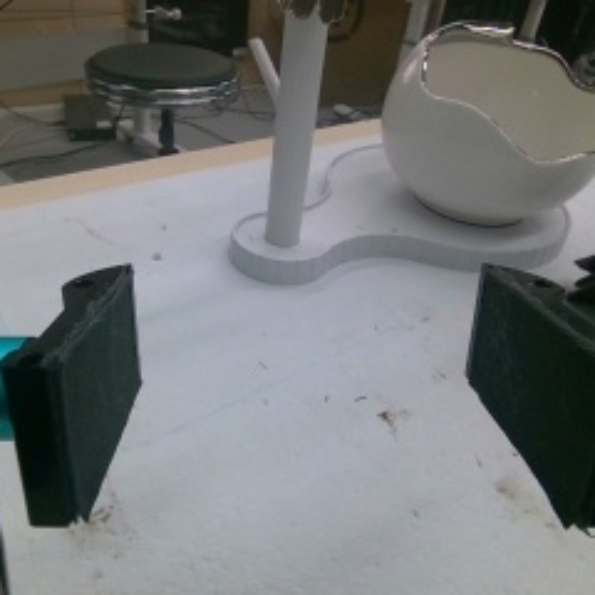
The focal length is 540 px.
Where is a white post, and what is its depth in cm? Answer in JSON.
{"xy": [306, 30], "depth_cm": 23.2}
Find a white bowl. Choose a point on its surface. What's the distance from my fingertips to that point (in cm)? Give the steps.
Where the fingertips would meet: pixel (307, 327), depth ≈ 11.2 cm
White bowl: pixel (504, 92), depth ≈ 35.6 cm
Forward = object depth - fingertip depth = 35.6 - 11.2 = 24.4 cm
Right of the fingertips ≈ 15.5 cm
Down from the fingertips ≈ -14.2 cm
Distance = √(forward² + right² + down²) = √(24.4² + 15.5² + (-14.2)²) = 32.2 cm
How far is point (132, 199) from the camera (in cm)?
35.4
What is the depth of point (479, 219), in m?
0.328
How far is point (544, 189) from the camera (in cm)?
29.7
